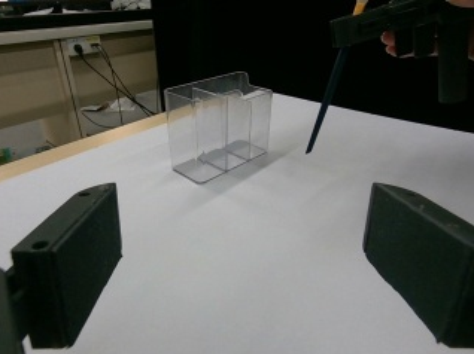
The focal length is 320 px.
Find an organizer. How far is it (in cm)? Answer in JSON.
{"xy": [216, 107], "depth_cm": 34.3}
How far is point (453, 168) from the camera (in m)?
0.405
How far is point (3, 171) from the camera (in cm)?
45.4
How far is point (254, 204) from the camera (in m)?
0.341
